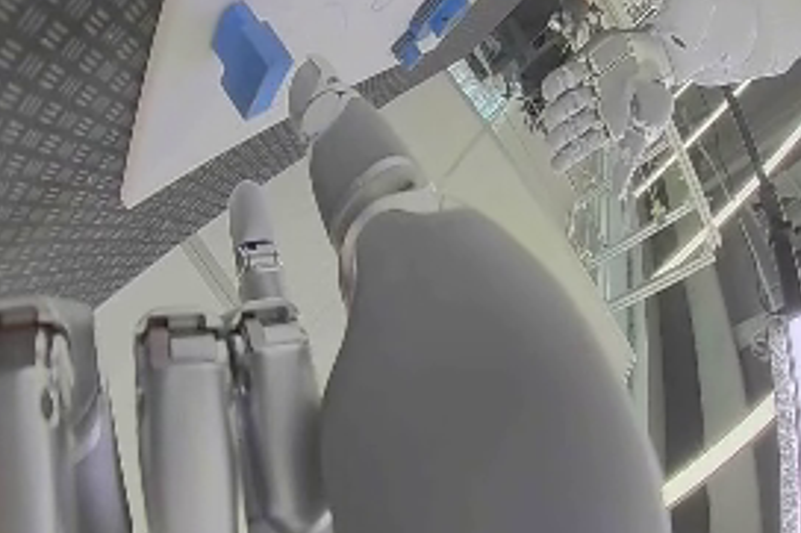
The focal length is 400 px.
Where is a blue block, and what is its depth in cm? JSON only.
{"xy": [254, 63], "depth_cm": 11.7}
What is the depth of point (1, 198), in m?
0.097
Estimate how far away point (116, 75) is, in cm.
10.6
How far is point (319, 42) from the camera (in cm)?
19.7
